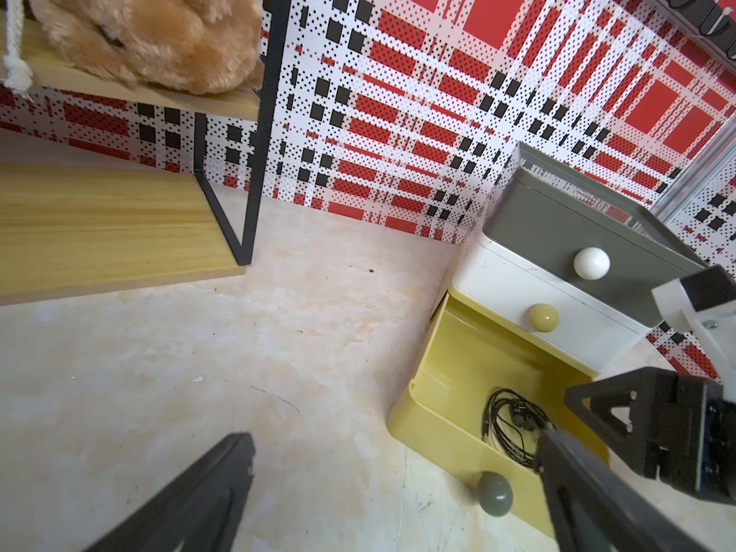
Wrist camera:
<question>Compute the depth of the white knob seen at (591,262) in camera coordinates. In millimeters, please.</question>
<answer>I'd estimate 265 mm.</answer>
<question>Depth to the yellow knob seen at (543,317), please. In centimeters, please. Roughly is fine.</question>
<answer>I'd say 31 cm.</answer>
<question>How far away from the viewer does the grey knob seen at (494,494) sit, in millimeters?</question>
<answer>It's roughly 237 mm from the lens.</answer>
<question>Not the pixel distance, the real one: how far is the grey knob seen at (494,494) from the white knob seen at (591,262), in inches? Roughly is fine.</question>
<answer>I get 8 in.</answer>
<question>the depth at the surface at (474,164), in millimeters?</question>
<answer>I'd estimate 565 mm.</answer>
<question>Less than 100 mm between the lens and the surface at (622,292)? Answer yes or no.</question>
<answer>No</answer>
